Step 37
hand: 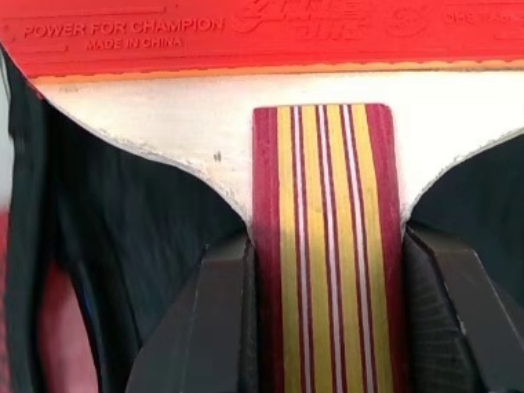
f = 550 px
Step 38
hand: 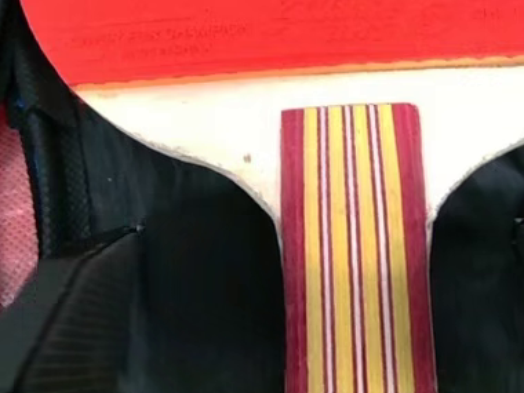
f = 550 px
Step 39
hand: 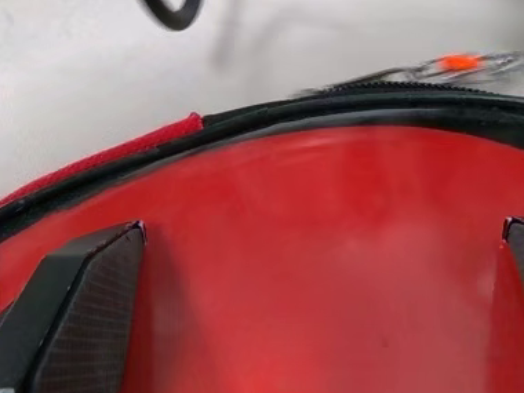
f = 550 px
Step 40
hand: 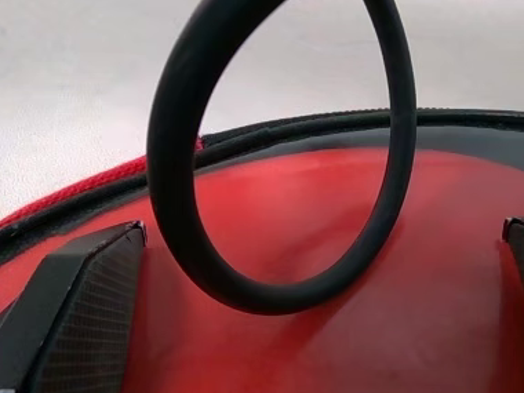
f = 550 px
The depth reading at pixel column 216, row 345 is 92 millimetres.
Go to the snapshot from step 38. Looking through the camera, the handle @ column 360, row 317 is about 87 millimetres away.
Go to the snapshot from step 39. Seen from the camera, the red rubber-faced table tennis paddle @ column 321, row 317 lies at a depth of 98 millimetres.
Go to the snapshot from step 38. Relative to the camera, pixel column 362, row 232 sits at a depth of 92 millimetres.
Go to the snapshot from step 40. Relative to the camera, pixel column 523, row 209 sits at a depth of 111 millimetres.
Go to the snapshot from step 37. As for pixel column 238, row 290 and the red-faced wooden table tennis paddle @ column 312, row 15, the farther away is the red-faced wooden table tennis paddle @ column 312, row 15.
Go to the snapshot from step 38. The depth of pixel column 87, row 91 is 106 millimetres.
